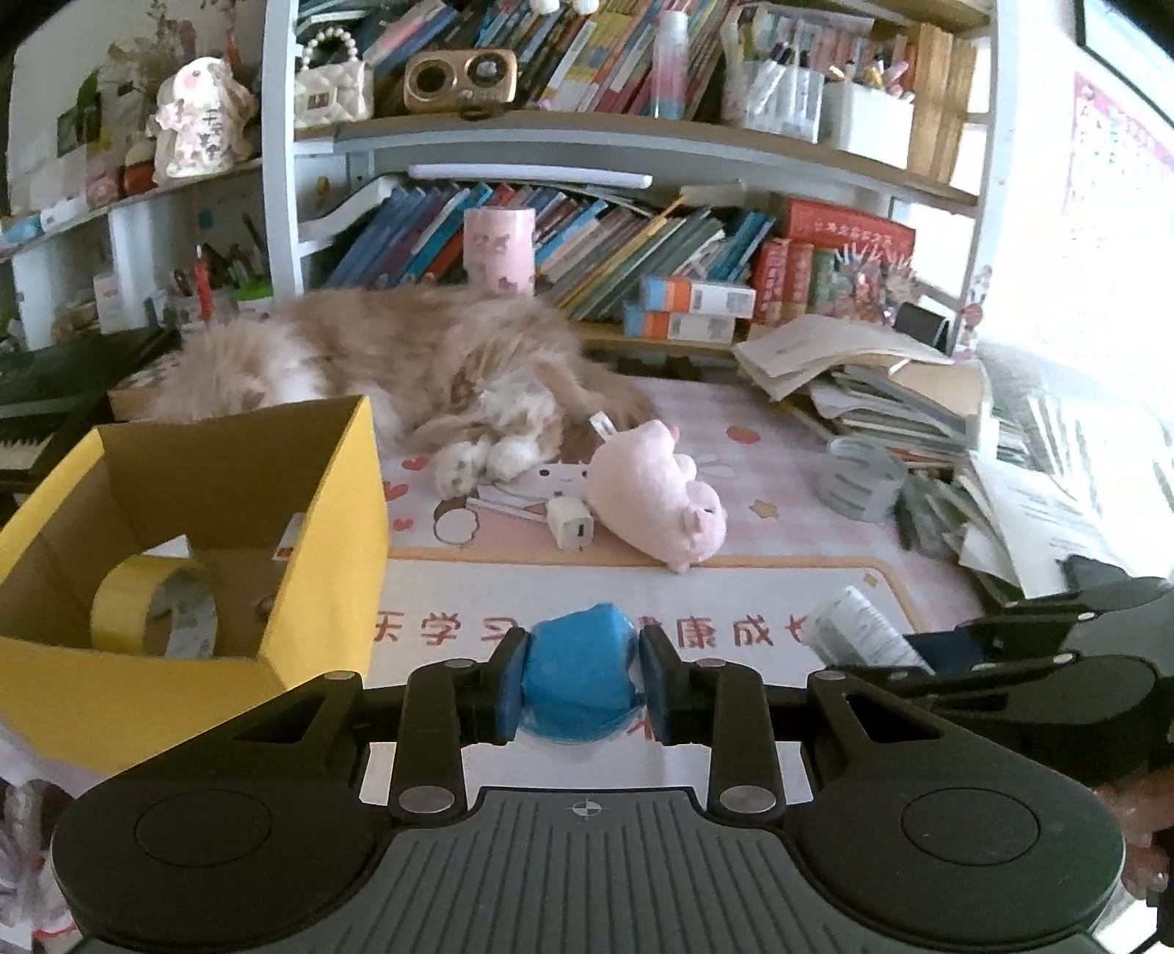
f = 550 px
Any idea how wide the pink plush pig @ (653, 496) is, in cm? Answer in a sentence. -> A gripper closing on the pink plush pig @ (653, 496) needs an opening of about 7.6 cm.
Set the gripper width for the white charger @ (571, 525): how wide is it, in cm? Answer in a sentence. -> The white charger @ (571, 525) is approximately 3.3 cm in width.
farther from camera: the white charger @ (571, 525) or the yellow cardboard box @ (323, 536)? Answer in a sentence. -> As for the white charger @ (571, 525) and the yellow cardboard box @ (323, 536), the farther away is the white charger.
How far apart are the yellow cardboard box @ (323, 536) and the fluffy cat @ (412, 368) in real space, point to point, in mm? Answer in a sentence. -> The Euclidean distance from the yellow cardboard box @ (323, 536) to the fluffy cat @ (412, 368) measures 294 mm.
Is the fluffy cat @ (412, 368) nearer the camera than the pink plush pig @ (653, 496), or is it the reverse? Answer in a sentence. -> Of the fluffy cat @ (412, 368) and the pink plush pig @ (653, 496), nearest the camera position is the pink plush pig.
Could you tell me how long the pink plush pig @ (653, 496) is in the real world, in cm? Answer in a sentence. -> Lengthwise, the pink plush pig @ (653, 496) comes in at around 10.9 cm.
